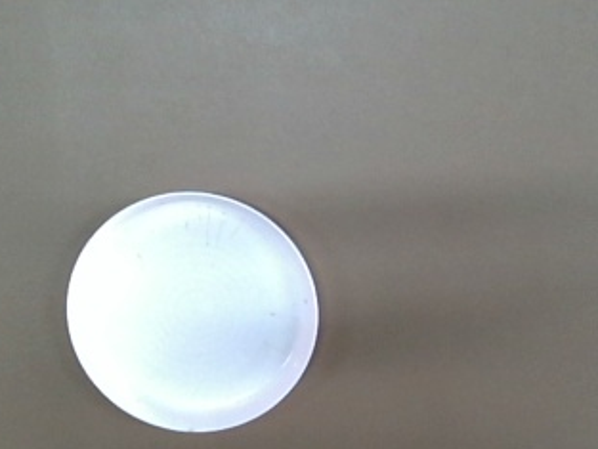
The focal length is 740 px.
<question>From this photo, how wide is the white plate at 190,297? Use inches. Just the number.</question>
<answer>7.3</answer>
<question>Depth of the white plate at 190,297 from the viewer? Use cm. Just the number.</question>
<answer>55.9</answer>
